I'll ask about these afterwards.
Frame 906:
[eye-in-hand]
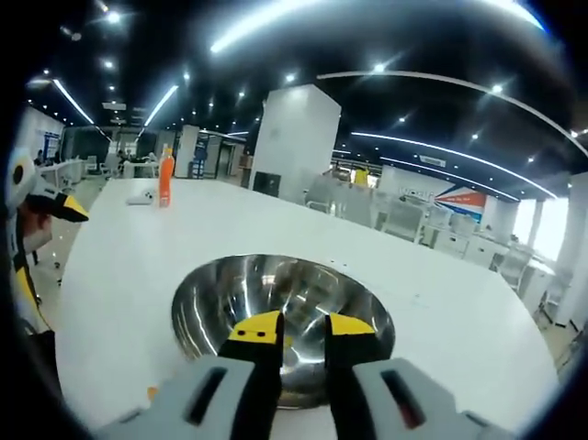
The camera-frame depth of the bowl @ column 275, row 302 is 20cm.
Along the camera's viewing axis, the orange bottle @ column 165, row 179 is 60cm out.
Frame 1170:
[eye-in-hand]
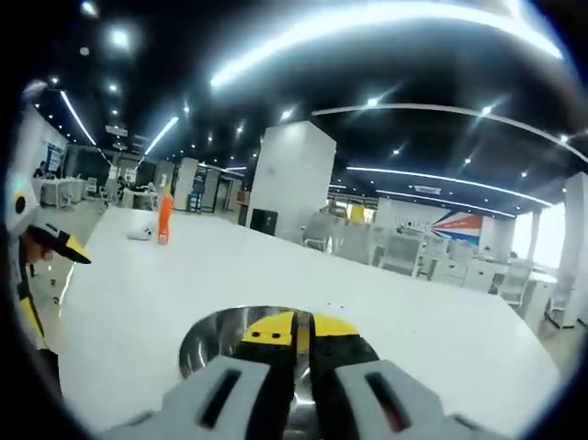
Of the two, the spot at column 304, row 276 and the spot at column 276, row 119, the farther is the spot at column 276, row 119.
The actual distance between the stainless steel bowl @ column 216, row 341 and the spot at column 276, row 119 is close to 394cm.
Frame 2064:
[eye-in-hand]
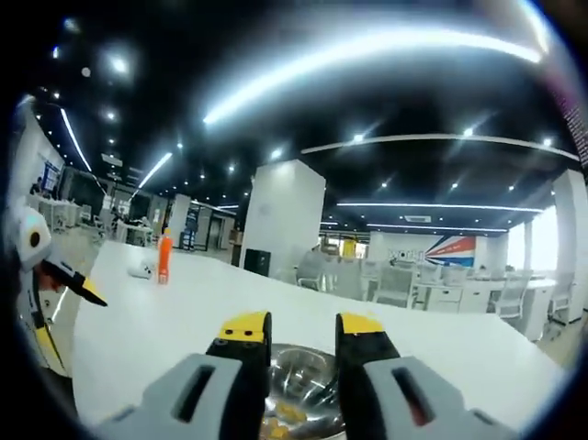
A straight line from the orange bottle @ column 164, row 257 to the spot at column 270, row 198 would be 288cm long.
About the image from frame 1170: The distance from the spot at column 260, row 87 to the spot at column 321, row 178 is 200cm.
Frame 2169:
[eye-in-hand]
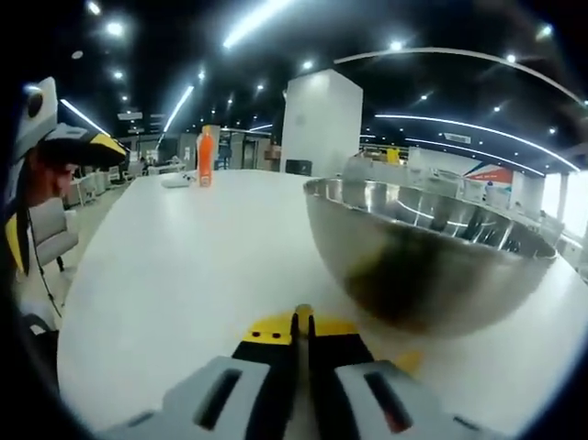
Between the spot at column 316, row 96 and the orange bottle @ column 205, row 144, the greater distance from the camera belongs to the spot at column 316, row 96.
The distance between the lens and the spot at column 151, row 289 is 13cm.
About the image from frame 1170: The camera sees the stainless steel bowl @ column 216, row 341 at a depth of 16cm.
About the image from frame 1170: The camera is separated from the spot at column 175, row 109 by 306cm.
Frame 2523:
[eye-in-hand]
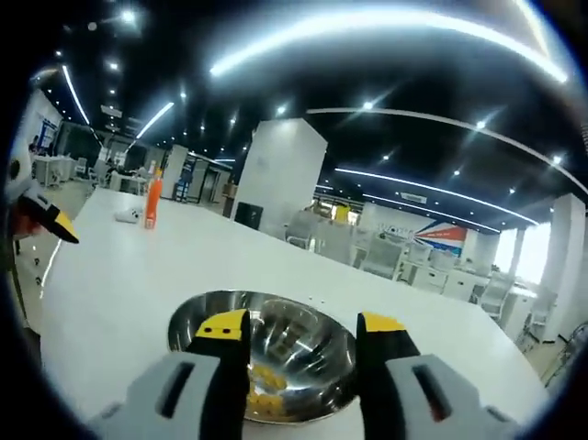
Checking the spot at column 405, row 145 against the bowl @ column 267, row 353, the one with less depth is the bowl @ column 267, row 353.
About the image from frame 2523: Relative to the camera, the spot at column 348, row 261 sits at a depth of 219cm.
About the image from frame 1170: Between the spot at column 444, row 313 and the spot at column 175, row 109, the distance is 500cm.
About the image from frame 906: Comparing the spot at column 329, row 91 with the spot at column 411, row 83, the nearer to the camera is the spot at column 411, row 83.
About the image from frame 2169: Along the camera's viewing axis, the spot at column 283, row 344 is 7cm out.
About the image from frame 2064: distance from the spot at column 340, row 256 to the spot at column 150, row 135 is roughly 457cm
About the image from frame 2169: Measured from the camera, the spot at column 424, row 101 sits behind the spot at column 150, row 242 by 292cm.
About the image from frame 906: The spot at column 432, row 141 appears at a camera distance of 387cm.
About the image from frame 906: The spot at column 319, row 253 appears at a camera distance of 53cm.
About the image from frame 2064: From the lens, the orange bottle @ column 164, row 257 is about 64cm away.
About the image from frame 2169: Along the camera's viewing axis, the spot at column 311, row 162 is 293cm out.
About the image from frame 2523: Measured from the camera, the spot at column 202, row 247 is 65cm away.
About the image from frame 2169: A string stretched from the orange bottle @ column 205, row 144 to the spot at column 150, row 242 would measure 53cm.
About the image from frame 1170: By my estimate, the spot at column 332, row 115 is 308cm from the camera.
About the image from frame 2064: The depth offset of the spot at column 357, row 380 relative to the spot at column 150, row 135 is -295cm.
